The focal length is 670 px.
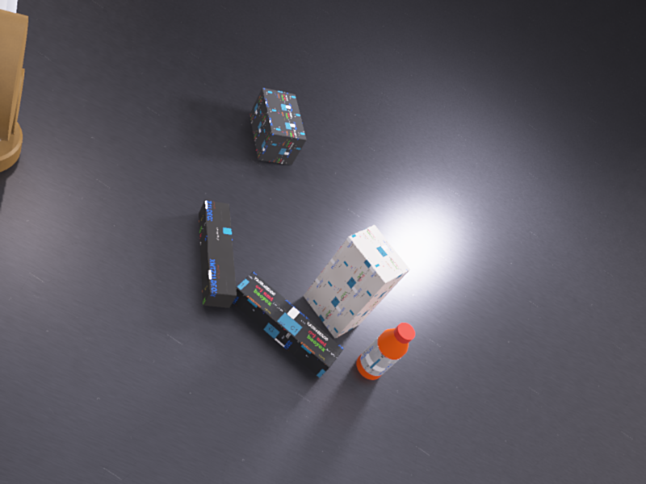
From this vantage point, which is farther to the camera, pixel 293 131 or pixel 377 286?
pixel 293 131

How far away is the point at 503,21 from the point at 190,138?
133.6 centimetres

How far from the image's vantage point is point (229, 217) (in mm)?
1117

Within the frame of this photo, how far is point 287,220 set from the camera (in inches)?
48.19

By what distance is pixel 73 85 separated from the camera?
119.7cm

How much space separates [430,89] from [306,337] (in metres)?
0.915

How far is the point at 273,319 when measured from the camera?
103.4cm

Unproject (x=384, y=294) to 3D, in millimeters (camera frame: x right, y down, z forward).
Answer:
(99, 84, 1066)

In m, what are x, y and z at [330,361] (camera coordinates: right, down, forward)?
(0.012, 0.186, 1.032)

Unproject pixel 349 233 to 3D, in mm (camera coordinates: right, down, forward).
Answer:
(50, -16, 1273)

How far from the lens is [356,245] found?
3.303 feet

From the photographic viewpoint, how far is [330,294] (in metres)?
1.083

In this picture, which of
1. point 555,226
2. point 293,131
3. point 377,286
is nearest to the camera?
point 377,286

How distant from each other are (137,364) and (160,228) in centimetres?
24.8

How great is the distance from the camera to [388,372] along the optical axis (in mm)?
1117

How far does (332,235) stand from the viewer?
4.099 ft

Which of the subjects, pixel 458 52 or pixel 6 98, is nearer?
pixel 6 98

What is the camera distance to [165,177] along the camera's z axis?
1.160 m

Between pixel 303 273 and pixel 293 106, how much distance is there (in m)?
0.351

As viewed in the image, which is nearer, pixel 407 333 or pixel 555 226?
pixel 407 333

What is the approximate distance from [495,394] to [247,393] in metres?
0.470

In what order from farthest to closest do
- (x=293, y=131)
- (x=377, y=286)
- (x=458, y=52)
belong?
(x=458, y=52) > (x=293, y=131) > (x=377, y=286)

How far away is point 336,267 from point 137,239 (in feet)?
1.046
